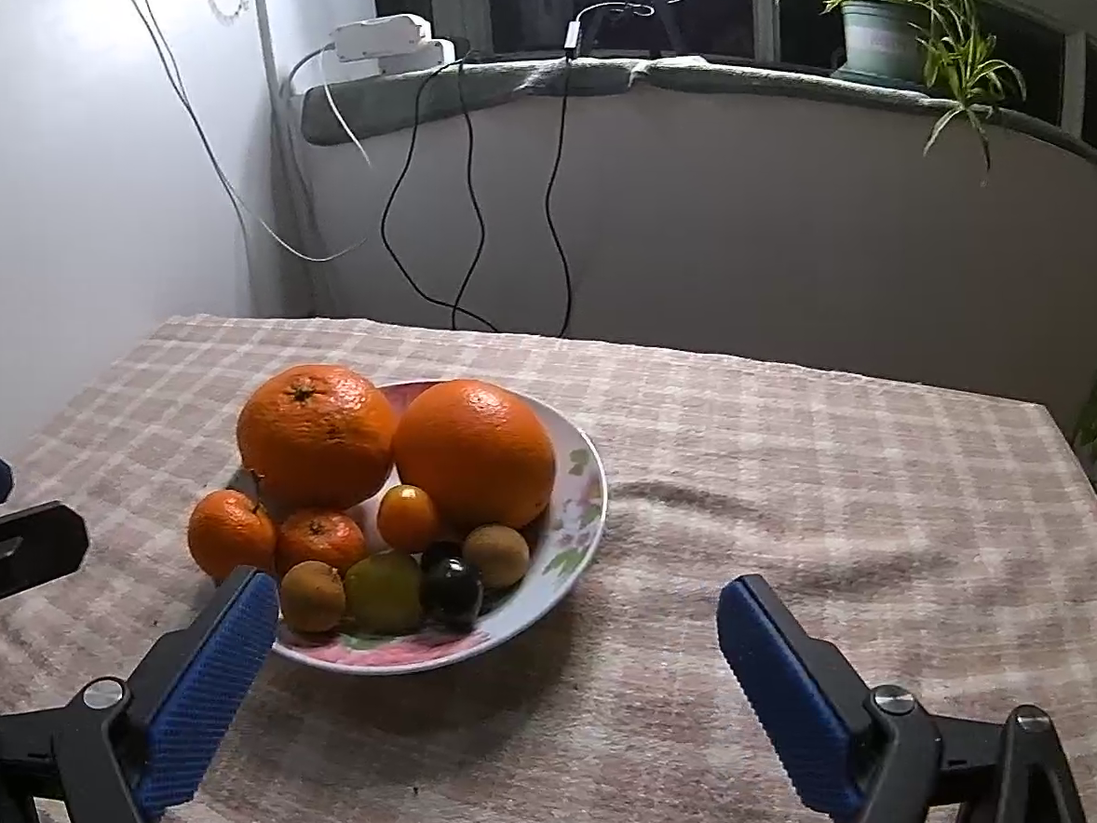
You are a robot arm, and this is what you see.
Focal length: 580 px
The small dark fruit near (451, 587) — how wide is it in reality? Tell me briefly. The small dark fruit near (451, 587): about 2 cm.
Let me know the depth of the flowered plate near (570, 533). Answer in a sentence. The depth is 23 cm.
